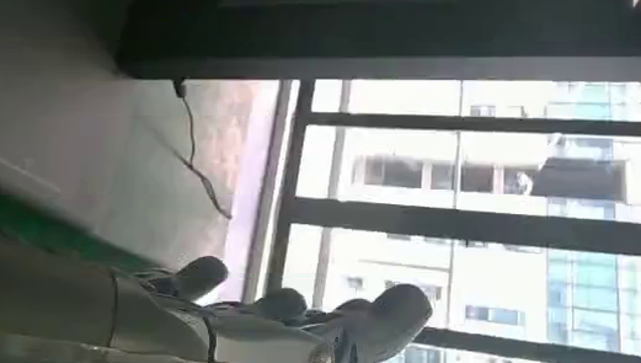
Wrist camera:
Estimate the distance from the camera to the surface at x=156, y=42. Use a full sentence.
The surface at x=156, y=42 appears at a camera distance of 46 cm.
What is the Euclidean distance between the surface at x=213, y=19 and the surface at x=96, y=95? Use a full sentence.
A straight line from the surface at x=213, y=19 to the surface at x=96, y=95 would be 12 cm long.
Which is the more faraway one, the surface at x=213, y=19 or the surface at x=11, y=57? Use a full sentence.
Checking the surface at x=213, y=19 against the surface at x=11, y=57, the farther from the camera turns out to be the surface at x=213, y=19.
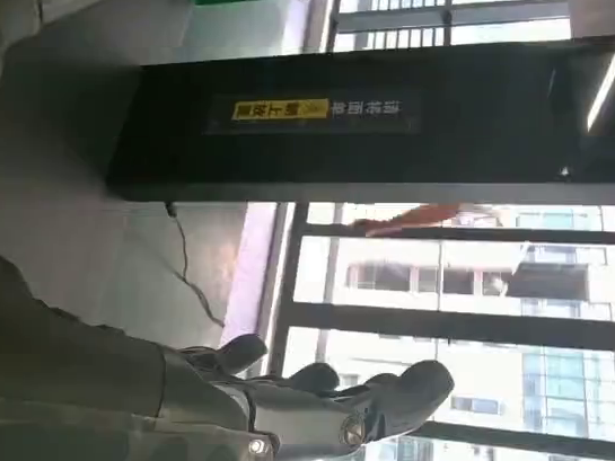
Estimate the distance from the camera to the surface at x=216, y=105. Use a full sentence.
The surface at x=216, y=105 appears at a camera distance of 48 cm.
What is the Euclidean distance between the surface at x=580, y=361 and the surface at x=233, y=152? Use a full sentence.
A straight line from the surface at x=580, y=361 to the surface at x=233, y=152 would be 263 cm long.
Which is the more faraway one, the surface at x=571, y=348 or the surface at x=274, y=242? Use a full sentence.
Checking the surface at x=571, y=348 against the surface at x=274, y=242, the farther from the camera turns out to be the surface at x=274, y=242.
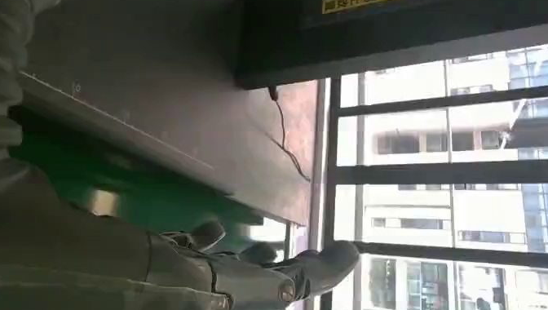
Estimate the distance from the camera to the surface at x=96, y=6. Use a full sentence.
The surface at x=96, y=6 appears at a camera distance of 26 cm.
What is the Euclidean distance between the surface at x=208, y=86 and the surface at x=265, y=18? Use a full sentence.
A straight line from the surface at x=208, y=86 to the surface at x=265, y=18 would be 14 cm long.
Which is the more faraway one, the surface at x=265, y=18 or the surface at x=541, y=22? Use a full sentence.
Checking the surface at x=265, y=18 against the surface at x=541, y=22, the farther from the camera turns out to be the surface at x=265, y=18.
